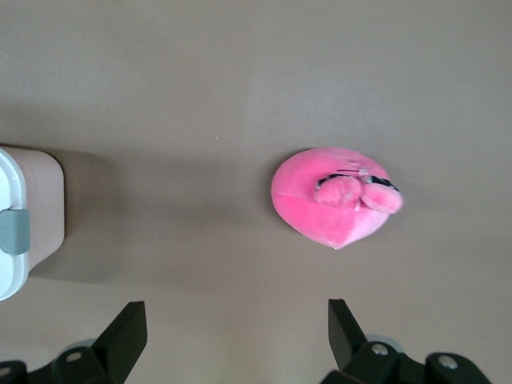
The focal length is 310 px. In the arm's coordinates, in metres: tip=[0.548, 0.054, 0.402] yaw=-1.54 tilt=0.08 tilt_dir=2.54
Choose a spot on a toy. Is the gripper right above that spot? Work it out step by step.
Toy: pixel (320, 210)
Spot straight below the gripper: (260, 185)
Offset right in the picture ≈ 0.087 m
Offset up in the picture ≈ -0.015 m
Picture right, in the arm's axes = (cos(yaw), sin(yaw)) = (cos(-1.54), sin(-1.54)) = (0.031, -1.000)
Picture up, in the arm's axes = (-sin(yaw), cos(yaw)) = (1.000, 0.031)
Move = offset right × picture right + offset up × picture up = 0.087 × (0.031, -1.000) + (-0.015) × (1.000, 0.031) = (-0.012, -0.087) m
Goal = tip + move = (0.548, 0.054) + (-0.012, -0.087) = (0.536, -0.033) m
Length of the move = √((-0.012)² + (-0.087)²) = 0.088 m
Lined up (within 0.02 m)? 0.088 ≥ 0.02, so no
